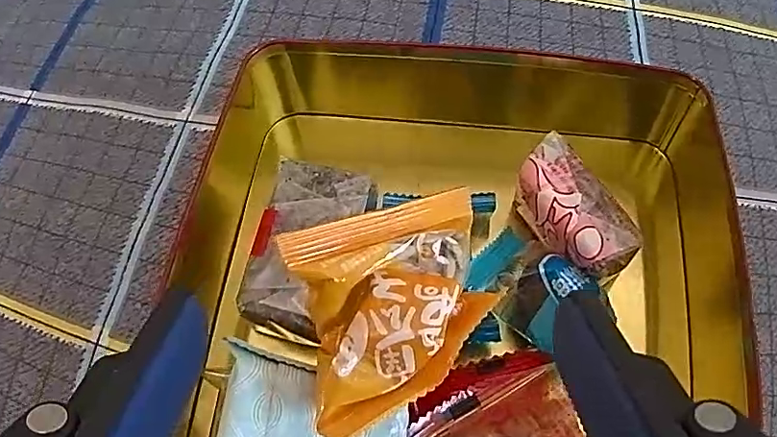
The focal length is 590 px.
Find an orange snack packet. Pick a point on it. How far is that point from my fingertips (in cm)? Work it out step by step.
Where the fingertips would meet: pixel (378, 298), depth ~ 13.1 cm
Orange snack packet: pixel (391, 308), depth ~ 15.4 cm
Ahead = object depth - fingertip depth = 15.4 - 13.1 = 2.3 cm
Right of the fingertips ~ 0.3 cm
Down from the fingertips ~ 0.9 cm
Straight-line distance = sqrt(ahead**2 + right**2 + down**2) = sqrt(2.3**2 + 0.3**2 + 0.9**2) = 2.5 cm
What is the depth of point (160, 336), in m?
0.09
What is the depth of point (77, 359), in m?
0.20
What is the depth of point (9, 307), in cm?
21.3
